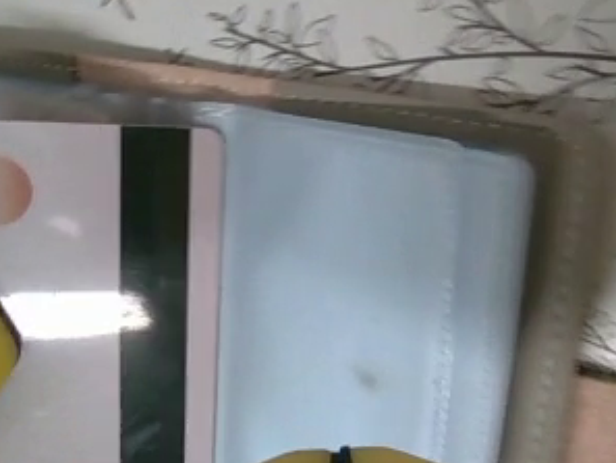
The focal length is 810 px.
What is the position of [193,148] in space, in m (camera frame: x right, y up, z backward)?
(-0.021, 0.015, -0.148)

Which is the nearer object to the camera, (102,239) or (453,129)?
(453,129)

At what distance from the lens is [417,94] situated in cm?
13.4

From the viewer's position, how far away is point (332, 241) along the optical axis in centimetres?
14.2

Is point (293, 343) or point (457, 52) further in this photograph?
point (293, 343)

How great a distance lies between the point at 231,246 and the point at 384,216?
0.104 ft

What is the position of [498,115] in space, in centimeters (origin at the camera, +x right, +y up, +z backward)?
(3.1, 1.9, -12.9)

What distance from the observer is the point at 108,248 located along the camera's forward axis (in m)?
0.153

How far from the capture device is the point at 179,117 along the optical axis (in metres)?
0.155

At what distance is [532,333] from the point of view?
0.441 feet

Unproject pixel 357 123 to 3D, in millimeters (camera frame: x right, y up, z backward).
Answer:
(9, 19, -140)

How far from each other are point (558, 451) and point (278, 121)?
0.243 feet

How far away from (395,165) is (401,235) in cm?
1.2

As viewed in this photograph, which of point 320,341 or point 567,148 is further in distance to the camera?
point 320,341

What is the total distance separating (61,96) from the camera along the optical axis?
16.3cm

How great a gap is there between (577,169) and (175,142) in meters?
0.070

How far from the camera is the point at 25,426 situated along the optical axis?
161 mm

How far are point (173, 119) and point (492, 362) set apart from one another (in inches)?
2.92

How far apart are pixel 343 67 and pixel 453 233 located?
3.4 centimetres

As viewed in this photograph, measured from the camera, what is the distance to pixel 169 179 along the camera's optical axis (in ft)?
0.490

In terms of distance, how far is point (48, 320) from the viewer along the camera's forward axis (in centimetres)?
15.6
